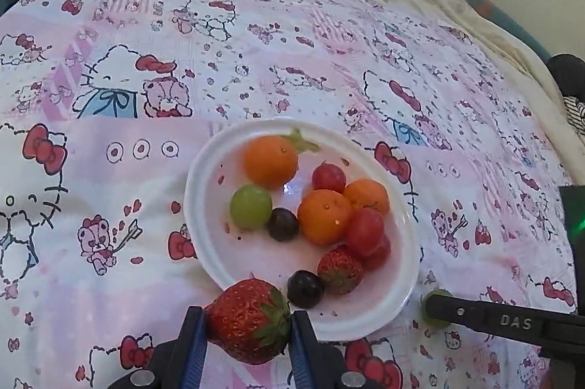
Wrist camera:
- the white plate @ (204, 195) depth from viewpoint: 23 cm
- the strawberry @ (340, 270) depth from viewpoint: 21 cm
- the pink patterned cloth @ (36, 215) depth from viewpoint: 20 cm
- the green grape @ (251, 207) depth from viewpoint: 23 cm
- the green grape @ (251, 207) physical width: 3 cm
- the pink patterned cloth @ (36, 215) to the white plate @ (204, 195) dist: 13 cm
